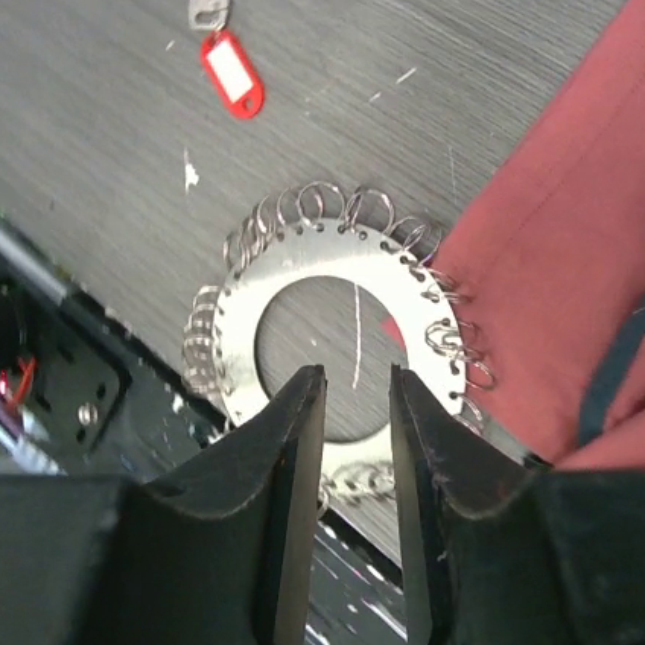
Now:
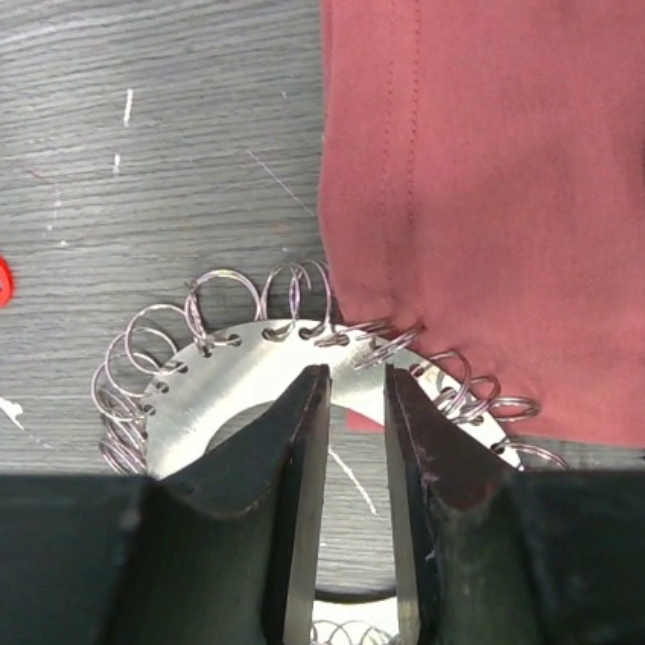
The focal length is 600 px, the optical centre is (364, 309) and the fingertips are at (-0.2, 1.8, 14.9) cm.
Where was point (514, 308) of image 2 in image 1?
[522, 323]
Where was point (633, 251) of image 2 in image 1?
[598, 334]
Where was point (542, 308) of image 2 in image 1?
[535, 332]
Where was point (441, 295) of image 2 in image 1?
[490, 291]
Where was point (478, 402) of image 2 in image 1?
[464, 359]
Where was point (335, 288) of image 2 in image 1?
[440, 249]
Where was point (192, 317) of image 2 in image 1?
[347, 207]
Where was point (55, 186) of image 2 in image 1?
[329, 82]
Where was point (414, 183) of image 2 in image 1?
[522, 229]
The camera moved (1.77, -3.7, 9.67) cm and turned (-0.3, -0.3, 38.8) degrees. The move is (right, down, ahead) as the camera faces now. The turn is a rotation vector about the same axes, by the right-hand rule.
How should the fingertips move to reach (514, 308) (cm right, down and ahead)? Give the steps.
In image 1: (522, 323)
Lens distortion: small
With the camera's turn undone = (522, 323) rotated by (0.3, 0.3, -38.8) degrees = (498, 217)
Disparity in y = 217 − 308 = -91 px
Pixels from centre = 217 − 309 = -92 px
Depth = (focal length × move down − pixels from centre × move ahead) / disparity = (600 × (-3.7) − (-92) × 9.67) / (-91) = (-2220 − (-889.64)) / (-91) = -1330.36 / (-91) = 14.6 cm
Right of the camera = (x − centre x) × depth / focal length = (514 − 364) × 14.6 / 600 = 3.6 cm
Down from the camera = (y − centre y) × depth / focal length = (308 − 309) × 14.6 / 600 = 0.0 cm
Offset = (right, down, depth) − fingertips = (3.6, 0.0, 14.6) − (-0.2, 1.8, 14.9) = (3.8, -1.8, -0.3) cm
Between the fingers? maybe
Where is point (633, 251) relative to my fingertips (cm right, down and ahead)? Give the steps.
In image 1: (598, 334)
Lens distortion: small
With the camera's turn undone = (598, 334) rotated by (0.3, 0.3, -38.8) degrees = (564, 178)
Disparity in y = 178 − 251 = -73 px
Pixels from centre = 178 − 309 = -131 px
Depth = (focal length × move down − pixels from centre × move ahead) / disparity = (600 × (-3.7) − (-131) × 9.67) / (-73) = (-2220 − (-1266.77)) / (-73) = -953.23 / (-73) = 13.1 cm
Right of the camera = (x − centre x) × depth / focal length = (633 − 364) × 13.1 / 600 = 5.9 cm
Down from the camera = (y − centre y) × depth / focal length = (251 − 309) × 13.1 / 600 = -1.3 cm
Offset = (right, down, depth) − fingertips = (5.9, -1.3, 13.1) − (-0.2, 1.8, 14.9) = (6.1, -3.1, -1.8) cm
Between the fingers? no
